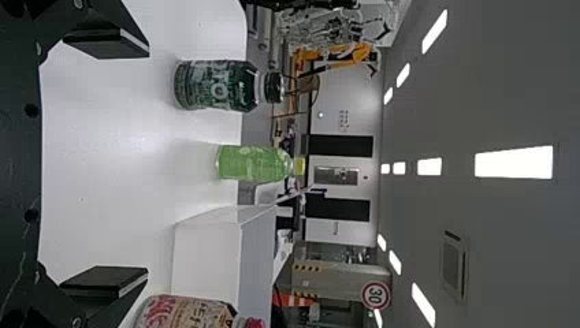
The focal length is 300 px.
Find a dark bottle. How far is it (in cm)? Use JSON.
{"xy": [225, 85], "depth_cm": 35.1}
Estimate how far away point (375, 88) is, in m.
9.36
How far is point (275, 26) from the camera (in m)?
4.18
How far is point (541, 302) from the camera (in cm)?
241.1
